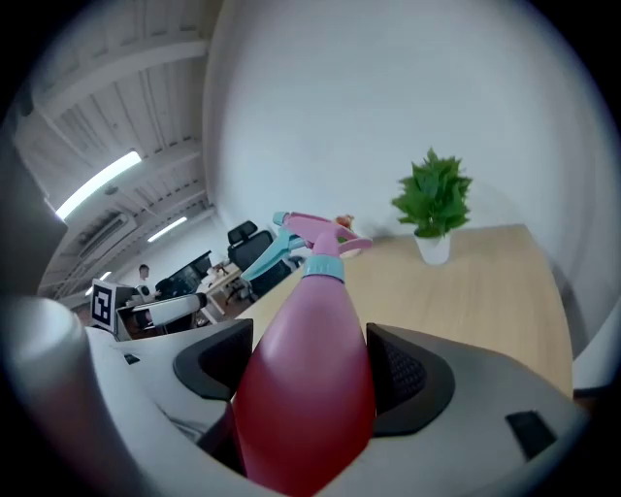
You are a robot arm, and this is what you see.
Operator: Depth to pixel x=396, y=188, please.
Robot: 63.2 cm
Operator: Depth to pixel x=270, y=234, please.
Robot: 204.9 cm
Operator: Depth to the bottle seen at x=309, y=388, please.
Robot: 5.1 cm
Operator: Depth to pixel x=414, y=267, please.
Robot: 49.5 cm
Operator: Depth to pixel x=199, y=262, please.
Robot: 561.0 cm
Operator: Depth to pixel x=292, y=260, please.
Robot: 183.5 cm
